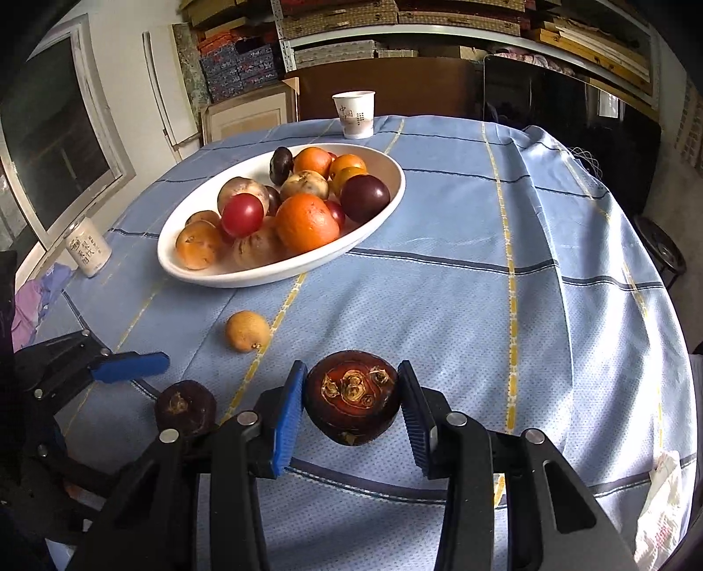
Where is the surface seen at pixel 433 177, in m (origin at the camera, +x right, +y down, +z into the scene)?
(0.097, -0.147, 0.292)

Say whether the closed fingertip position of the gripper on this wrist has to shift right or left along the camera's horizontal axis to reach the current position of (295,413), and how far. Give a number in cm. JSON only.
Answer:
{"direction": "left", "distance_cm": 2.3}

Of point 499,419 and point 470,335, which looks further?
point 470,335

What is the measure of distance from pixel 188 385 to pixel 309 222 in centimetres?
12.7

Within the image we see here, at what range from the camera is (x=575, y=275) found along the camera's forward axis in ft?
0.563

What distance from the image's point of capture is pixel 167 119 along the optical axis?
991mm

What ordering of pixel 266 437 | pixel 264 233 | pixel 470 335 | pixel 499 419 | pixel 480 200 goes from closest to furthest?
pixel 266 437
pixel 499 419
pixel 470 335
pixel 264 233
pixel 480 200

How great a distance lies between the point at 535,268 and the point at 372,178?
0.485ft

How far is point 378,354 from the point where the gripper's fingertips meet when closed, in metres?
0.035

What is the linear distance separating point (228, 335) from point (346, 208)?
13.0 cm

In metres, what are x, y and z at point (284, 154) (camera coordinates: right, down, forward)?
(-0.082, -0.174, 0.285)

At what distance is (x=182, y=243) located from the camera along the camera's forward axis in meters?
0.194

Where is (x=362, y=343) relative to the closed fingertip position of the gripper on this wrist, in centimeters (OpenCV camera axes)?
(0.4, -0.9, 3.8)

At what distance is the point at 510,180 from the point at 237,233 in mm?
315

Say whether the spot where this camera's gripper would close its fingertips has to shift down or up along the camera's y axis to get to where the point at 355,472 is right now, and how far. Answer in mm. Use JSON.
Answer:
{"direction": "down", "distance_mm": 51}

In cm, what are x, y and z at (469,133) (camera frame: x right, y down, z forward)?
(21.6, -30.7, 39.8)

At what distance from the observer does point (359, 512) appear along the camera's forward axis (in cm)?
10.3

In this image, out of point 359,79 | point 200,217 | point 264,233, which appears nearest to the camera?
point 264,233

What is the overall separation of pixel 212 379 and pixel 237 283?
6.9 centimetres

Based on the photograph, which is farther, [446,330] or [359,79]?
[359,79]

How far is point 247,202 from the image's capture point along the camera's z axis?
0.171 meters

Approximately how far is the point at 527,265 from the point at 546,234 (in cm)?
4.2

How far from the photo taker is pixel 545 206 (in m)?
0.234

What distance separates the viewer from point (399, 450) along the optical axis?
12.3 cm

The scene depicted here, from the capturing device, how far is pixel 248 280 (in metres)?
0.170

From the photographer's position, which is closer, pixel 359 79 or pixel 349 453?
pixel 349 453

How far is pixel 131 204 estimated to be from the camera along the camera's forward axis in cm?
41.2
